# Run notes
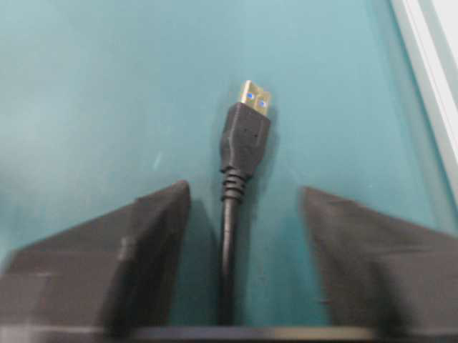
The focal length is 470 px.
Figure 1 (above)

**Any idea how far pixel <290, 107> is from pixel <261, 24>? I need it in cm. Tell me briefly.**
Estimated: 4.4 cm.

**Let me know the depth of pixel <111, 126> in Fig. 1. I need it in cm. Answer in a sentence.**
I'd say 17.1 cm.

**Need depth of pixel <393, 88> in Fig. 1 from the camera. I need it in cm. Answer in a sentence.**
It's about 19.6 cm away.

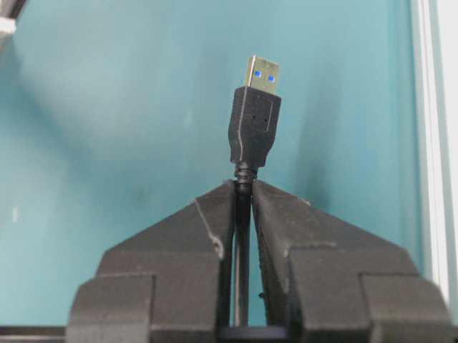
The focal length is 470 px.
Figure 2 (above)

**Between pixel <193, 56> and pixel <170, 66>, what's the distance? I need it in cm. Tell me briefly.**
Straight line: 1.3 cm.

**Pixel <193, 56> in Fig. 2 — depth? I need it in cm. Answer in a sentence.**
It's roughly 23.5 cm from the lens.

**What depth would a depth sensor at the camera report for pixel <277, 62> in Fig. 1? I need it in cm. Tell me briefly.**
About 19.3 cm from the camera.

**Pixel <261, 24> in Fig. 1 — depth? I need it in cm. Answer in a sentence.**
The camera is 20.2 cm from pixel <261, 24> in Fig. 1.

